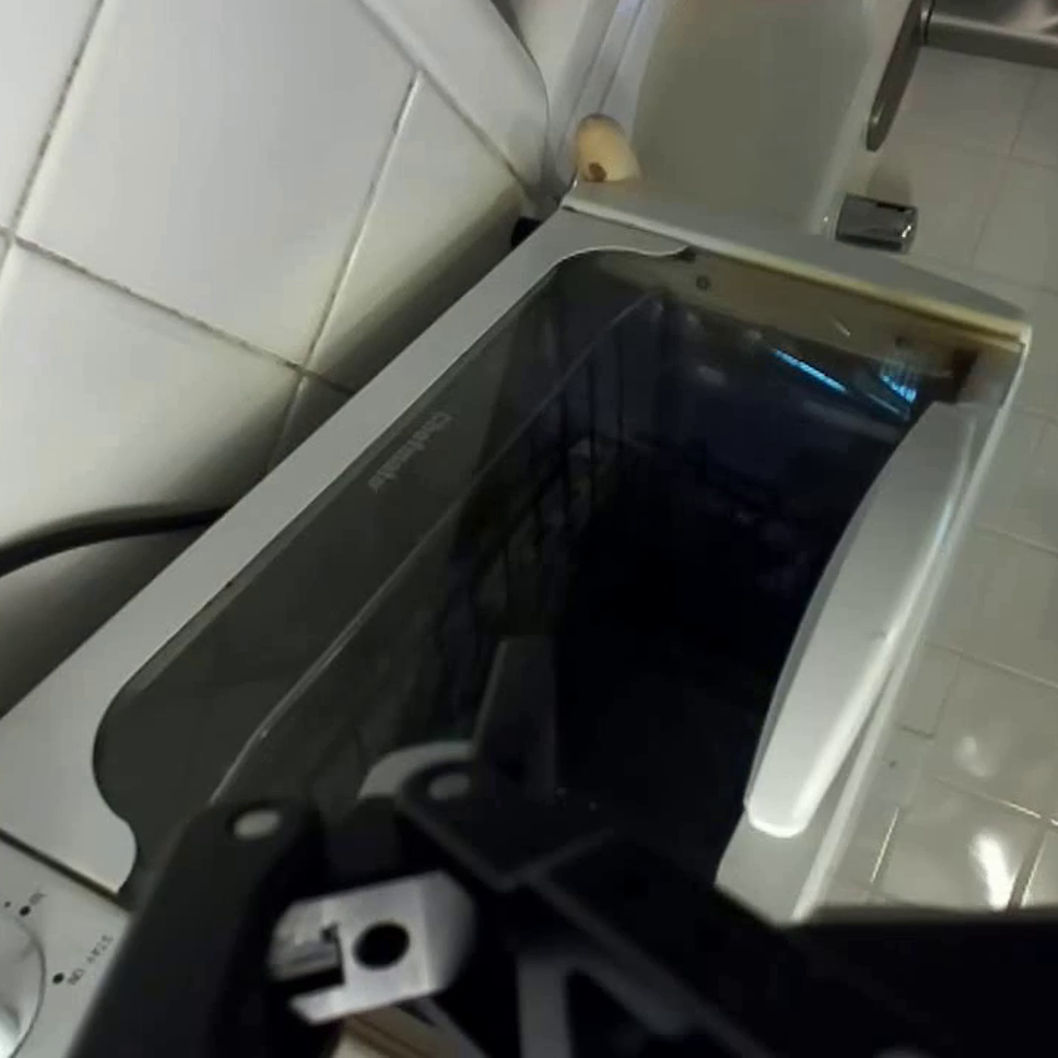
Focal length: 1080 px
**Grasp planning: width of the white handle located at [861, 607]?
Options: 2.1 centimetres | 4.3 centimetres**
2.1 centimetres

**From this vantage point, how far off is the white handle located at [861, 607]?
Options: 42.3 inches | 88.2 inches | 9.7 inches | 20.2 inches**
9.7 inches

